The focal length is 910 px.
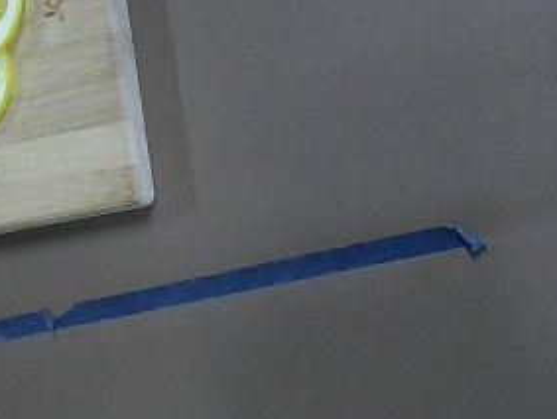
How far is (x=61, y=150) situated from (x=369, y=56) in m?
0.137

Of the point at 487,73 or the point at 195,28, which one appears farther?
the point at 195,28

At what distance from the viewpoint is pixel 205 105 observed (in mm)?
393

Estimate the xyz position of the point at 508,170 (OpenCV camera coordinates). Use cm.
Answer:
(9.2, -1.6, 36.1)

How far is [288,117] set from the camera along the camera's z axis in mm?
384

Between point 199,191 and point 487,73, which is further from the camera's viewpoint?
point 199,191

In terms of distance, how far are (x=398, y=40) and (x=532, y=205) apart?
0.086 metres

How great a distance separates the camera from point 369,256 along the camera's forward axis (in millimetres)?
375

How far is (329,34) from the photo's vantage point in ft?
1.243

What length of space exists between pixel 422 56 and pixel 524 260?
0.302ft

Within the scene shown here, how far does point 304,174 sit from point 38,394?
0.511 ft

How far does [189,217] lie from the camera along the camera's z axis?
395 mm

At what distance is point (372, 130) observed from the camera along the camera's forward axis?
375 millimetres

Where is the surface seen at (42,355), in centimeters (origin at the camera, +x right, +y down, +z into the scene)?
(-10.5, 6.4, 41.4)

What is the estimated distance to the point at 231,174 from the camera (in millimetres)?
390

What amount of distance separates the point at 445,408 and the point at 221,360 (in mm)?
96

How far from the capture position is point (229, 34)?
1.279 feet

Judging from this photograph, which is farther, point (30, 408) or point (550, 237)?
point (30, 408)

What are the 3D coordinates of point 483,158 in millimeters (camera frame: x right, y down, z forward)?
(82, -21, 363)

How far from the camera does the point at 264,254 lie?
38.7 cm

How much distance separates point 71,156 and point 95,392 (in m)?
0.104
